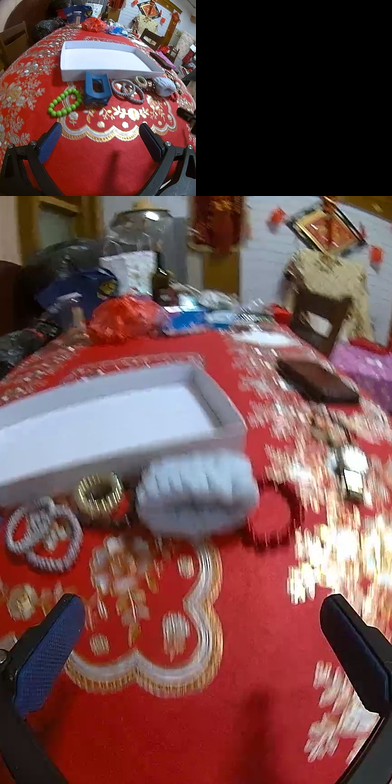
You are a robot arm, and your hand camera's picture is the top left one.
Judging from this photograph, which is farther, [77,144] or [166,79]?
[166,79]

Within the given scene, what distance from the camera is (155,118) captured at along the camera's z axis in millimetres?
175

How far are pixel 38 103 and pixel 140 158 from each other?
0.211 meters

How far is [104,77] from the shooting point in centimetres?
18.9

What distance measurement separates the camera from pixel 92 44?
13.15 inches

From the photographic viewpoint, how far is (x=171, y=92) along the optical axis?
0.218 m

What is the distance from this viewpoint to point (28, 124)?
0.125 meters

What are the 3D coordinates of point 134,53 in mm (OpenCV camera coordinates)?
(178, -218, 397)

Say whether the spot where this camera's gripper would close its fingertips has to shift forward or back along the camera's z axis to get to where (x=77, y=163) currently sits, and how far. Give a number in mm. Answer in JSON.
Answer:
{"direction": "back", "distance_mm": 25}

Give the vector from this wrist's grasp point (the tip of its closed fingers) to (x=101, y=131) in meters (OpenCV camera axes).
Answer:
(0.003, 0.018, 0.014)

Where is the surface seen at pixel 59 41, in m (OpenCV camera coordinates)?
(-0.196, -0.289, 0.382)

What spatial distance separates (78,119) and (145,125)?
0.339 ft

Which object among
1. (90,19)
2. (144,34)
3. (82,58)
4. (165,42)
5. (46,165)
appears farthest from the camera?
(165,42)

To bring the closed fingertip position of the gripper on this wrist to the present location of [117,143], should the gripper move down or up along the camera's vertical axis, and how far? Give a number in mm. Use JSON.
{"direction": "down", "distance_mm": 37}

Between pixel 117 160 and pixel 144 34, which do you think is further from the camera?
pixel 144 34

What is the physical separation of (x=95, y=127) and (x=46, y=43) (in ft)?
1.494

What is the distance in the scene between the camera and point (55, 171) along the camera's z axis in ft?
0.297

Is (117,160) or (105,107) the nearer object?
(117,160)

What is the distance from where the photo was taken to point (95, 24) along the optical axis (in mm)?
578

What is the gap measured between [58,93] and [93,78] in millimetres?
79

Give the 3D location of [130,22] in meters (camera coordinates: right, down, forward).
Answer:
(0.964, -2.283, 2.001)

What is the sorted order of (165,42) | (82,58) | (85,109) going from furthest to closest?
(165,42) → (82,58) → (85,109)

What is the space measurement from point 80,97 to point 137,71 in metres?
0.163

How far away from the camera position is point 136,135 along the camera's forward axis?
14.6 cm

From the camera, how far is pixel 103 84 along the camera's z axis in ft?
0.584

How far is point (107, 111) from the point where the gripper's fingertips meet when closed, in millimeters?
43

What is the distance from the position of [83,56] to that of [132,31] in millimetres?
2879
